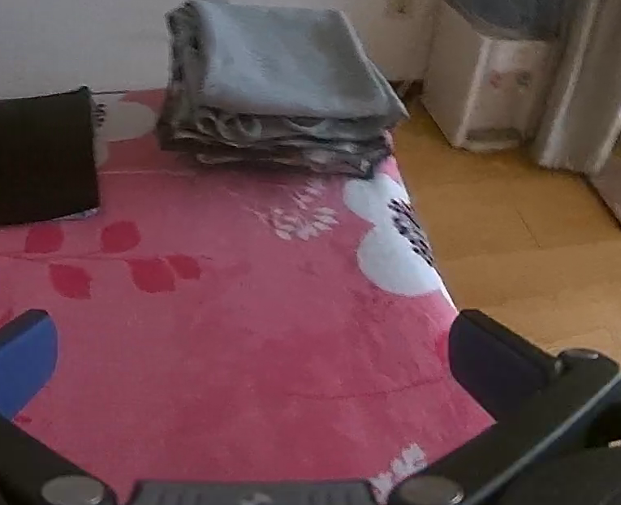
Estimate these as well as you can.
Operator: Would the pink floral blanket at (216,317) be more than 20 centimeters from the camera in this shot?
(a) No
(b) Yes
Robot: b
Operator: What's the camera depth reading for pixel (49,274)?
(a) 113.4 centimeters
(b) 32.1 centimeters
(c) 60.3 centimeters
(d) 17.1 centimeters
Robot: c
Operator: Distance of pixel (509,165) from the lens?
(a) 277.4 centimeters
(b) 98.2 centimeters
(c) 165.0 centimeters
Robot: c
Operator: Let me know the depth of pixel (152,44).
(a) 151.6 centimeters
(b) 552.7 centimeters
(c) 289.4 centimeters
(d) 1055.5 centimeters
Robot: a
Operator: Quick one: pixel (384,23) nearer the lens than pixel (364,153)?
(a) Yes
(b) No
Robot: b
